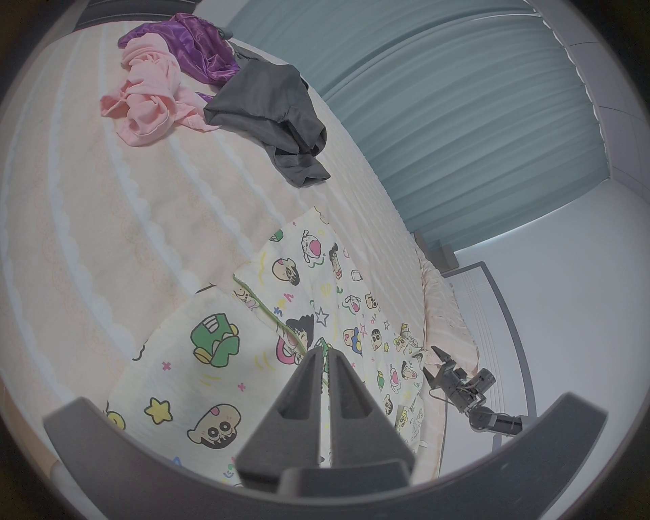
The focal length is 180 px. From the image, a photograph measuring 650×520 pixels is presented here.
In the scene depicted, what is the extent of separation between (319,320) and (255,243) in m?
0.14

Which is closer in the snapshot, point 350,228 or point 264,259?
point 264,259

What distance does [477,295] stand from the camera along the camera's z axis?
93.4 centimetres

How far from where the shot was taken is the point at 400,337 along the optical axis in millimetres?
413

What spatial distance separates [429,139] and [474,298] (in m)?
1.18

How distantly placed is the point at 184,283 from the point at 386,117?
60.22 inches

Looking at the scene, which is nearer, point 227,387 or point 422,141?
point 227,387

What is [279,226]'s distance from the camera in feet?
0.82

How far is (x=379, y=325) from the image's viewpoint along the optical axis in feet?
1.19

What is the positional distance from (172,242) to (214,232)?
1.83 inches

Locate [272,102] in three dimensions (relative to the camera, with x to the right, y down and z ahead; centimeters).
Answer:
(-9.9, -30.9, 26.3)

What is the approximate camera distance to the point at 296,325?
189 mm

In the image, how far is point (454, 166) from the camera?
3.471ft

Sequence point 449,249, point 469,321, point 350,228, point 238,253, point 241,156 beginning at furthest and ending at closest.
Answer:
point 449,249, point 469,321, point 350,228, point 241,156, point 238,253

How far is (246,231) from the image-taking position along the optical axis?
20.3cm

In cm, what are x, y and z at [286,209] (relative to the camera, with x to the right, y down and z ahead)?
(-5.9, -8.2, 27.3)

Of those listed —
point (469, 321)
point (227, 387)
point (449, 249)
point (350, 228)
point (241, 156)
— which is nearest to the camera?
point (227, 387)

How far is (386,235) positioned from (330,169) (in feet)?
1.11

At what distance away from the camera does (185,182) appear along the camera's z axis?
0.520 feet

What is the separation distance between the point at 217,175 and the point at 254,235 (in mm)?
97

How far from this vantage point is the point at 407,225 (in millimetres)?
1507

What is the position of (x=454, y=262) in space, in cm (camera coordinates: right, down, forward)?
(112.8, 1.8, 130.0)

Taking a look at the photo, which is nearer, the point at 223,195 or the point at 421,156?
the point at 223,195
